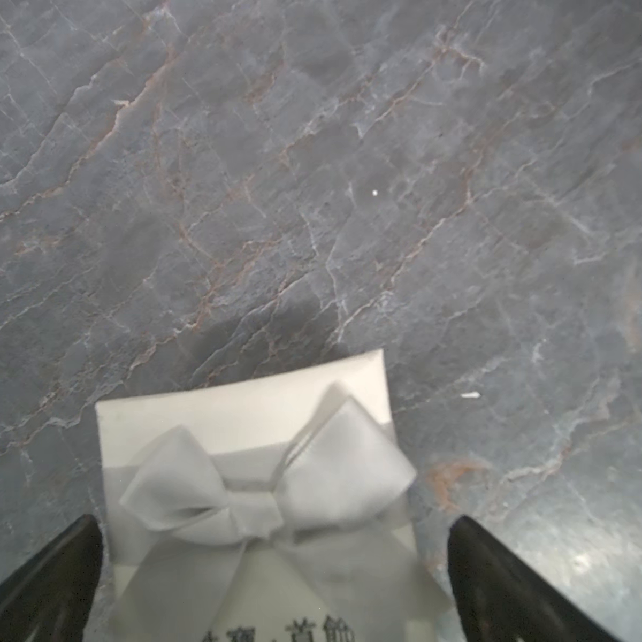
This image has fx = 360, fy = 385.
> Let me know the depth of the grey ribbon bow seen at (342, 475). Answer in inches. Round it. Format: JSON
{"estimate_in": 3}
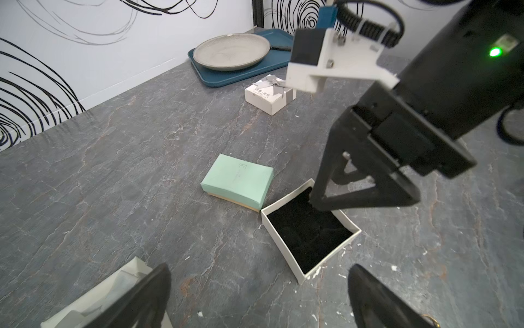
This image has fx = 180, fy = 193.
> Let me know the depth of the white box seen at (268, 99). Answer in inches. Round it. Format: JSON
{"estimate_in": 13}
